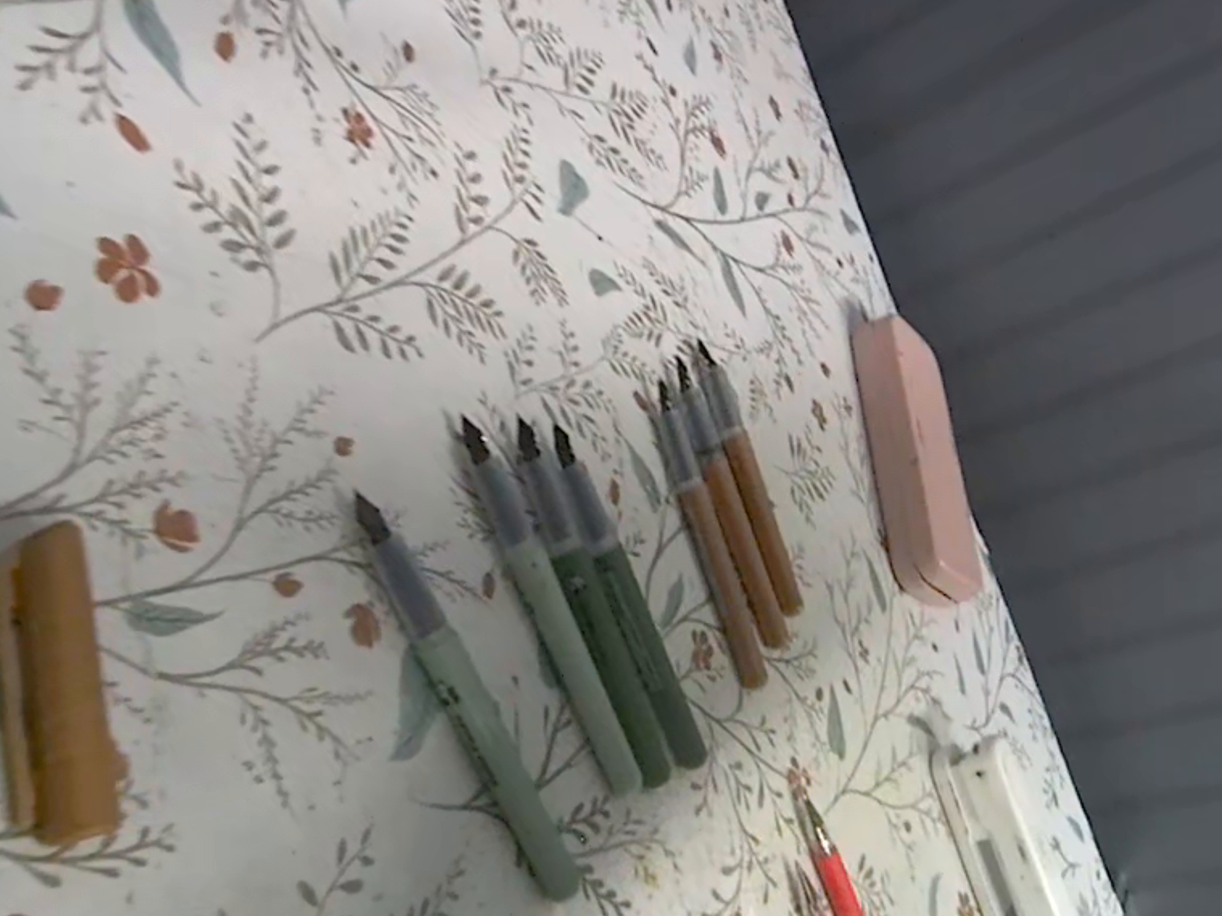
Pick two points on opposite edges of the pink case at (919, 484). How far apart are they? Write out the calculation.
Actual size ≈ 16.4 cm
Edges: (884, 317), (944, 602)
Size in the image = √((944 - 884)² + (602 - 317)²) = 291 px
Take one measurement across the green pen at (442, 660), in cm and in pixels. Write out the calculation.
Actual size ≈ 12.0 cm
Edges: (356, 501), (572, 897)
Size in the image = √((572 - 356)² + (897 - 501)²) = 451 px
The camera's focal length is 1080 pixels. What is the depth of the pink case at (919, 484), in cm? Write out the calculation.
Depth = focal length · actual size / size in the image = 1080 · 16.4 / 291 = 60.9 cm
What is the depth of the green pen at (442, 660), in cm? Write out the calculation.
Depth = focal length · actual size / size in the image = 1080 · 12.0 / 451 = 28.7 cm
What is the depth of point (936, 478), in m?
0.626
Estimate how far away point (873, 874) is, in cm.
47.2
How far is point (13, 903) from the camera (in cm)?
19.5
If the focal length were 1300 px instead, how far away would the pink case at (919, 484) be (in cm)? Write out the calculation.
Depth = focal length · actual size / size in the image = 1300 · 16.4 / 291 = 73.3 cm
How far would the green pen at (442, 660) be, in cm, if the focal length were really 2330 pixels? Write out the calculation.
Depth = focal length · actual size / size in the image = 2330 · 12.0 / 451 = 62.0 cm
